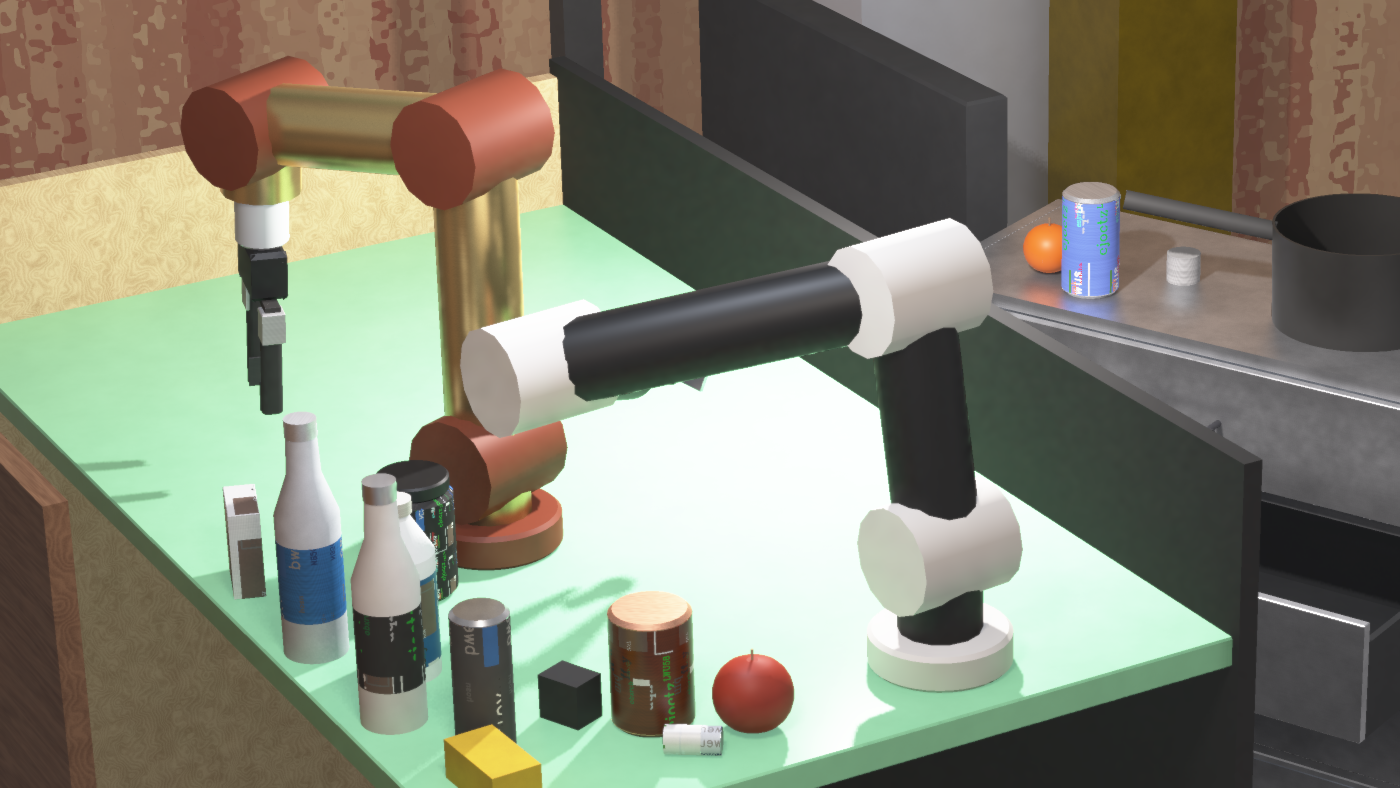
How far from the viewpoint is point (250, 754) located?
469.5 centimetres

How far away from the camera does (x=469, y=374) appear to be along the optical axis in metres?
3.487

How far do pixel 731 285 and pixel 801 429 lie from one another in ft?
1.956

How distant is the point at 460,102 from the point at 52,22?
2.965 metres

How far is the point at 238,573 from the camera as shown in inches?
144.61

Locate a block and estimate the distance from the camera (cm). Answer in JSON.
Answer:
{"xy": [570, 695], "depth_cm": 341.4}

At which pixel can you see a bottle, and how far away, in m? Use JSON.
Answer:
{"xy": [387, 618], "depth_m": 3.381}

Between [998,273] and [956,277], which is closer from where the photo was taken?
[956,277]

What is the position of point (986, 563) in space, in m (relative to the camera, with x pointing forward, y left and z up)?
(3.451, -0.253, -0.150)

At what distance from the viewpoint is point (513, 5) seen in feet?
21.315

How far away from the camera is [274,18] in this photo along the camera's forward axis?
21.148 feet

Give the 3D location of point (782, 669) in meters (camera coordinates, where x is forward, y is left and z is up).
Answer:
(3.395, -0.072, -0.239)

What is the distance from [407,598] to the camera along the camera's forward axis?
338.2cm

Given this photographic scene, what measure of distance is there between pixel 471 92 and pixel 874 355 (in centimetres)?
47.7

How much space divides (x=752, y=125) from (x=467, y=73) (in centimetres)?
135.9

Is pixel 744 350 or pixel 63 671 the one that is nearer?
pixel 63 671

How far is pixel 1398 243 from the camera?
4.466m

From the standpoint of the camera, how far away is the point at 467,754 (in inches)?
130.27

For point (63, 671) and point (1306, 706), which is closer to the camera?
point (63, 671)
